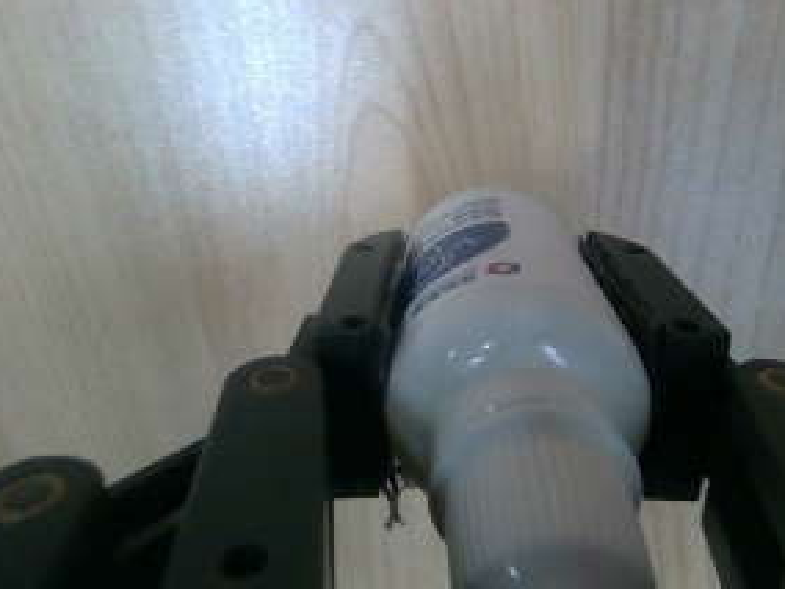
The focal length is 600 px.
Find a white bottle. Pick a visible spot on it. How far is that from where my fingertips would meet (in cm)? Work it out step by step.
Where the fingertips would meet: at (480, 291), depth ≈ 11.2 cm
White bottle: at (518, 396), depth ≈ 6.4 cm
Forward = object depth − fingertip depth = 6.4 − 11.2 = -4.8 cm
Right of the fingertips ≈ 0.0 cm
Down from the fingertips ≈ 0.8 cm
Distance = √(forward² + right² + down²) = √((-4.8)² + 0.0² + 0.8²) = 4.9 cm
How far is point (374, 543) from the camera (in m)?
0.169
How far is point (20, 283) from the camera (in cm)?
13.8
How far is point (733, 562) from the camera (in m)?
0.067
